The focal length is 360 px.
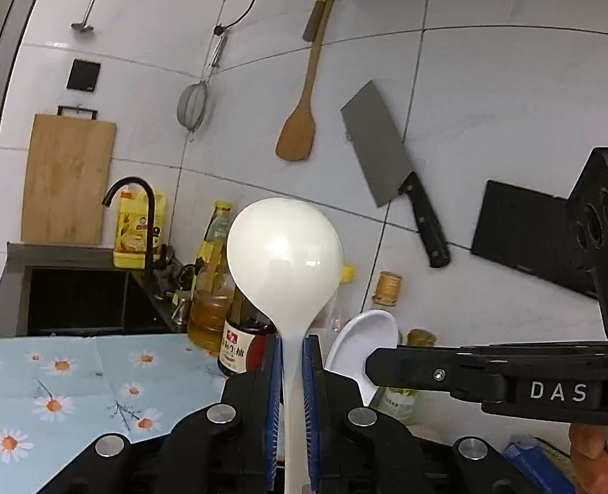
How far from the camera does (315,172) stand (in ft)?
1.987

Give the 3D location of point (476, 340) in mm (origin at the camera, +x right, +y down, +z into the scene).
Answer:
(205, 108, 379)

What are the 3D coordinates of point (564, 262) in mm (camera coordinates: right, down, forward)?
(272, 14, 301)

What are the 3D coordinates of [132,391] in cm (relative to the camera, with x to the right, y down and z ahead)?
(-25.6, 21.5, 46.2)

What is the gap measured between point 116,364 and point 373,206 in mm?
482

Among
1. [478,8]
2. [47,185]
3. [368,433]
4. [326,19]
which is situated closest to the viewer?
[368,433]

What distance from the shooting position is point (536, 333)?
1.059 ft

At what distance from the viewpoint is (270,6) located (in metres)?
0.757

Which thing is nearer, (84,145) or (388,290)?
(388,290)

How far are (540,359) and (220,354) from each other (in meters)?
0.565

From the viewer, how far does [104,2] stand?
74.5 cm

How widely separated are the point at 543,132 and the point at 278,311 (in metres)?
0.376

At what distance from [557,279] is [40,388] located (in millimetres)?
670

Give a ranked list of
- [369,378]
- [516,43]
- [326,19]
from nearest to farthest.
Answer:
[369,378], [516,43], [326,19]

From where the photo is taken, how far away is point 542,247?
1.056ft

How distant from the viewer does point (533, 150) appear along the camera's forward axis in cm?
33.3

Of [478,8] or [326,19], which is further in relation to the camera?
[326,19]

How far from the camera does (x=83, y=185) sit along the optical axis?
0.879 metres

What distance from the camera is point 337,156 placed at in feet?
1.856

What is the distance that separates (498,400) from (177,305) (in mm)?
721

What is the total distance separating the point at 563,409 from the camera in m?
0.082

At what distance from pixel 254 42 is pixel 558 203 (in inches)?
30.83
